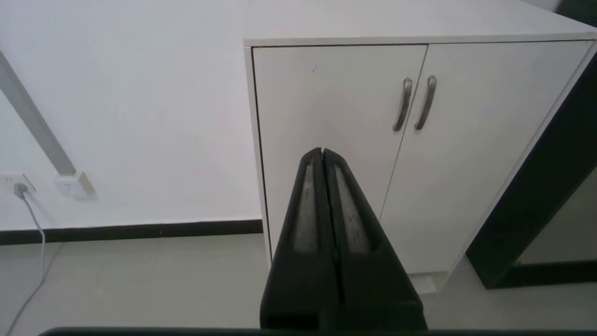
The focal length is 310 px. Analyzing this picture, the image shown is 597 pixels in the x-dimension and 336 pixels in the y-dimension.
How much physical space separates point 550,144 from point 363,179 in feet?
1.782

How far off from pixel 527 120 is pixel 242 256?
3.176 ft

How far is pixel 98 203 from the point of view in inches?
42.62

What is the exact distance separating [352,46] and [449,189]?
0.433 meters

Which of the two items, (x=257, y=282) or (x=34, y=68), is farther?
(x=257, y=282)

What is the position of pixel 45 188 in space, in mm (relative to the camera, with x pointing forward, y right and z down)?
(1019, -842, 57)

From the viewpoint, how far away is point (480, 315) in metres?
1.020

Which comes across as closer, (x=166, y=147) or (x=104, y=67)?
(x=104, y=67)

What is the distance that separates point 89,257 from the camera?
1150mm

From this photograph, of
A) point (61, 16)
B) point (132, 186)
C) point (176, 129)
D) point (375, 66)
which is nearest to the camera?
point (375, 66)

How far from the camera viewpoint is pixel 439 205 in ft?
2.438

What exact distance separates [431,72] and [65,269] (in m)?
1.347

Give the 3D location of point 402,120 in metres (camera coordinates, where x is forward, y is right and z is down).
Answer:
(0.558, 0.198, -0.093)

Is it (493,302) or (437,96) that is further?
(493,302)

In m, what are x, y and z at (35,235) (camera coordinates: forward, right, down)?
(1.166, -1.000, 0.250)

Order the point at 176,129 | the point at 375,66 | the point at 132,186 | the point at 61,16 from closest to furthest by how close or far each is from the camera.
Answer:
the point at 375,66
the point at 61,16
the point at 176,129
the point at 132,186

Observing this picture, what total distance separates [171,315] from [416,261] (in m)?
0.817

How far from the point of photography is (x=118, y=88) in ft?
2.661

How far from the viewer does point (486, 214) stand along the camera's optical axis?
76.4cm

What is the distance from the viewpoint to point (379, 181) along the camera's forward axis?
67.1cm

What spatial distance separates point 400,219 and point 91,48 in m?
0.878

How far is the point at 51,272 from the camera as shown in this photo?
1111 mm

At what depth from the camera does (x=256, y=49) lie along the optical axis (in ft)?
1.487
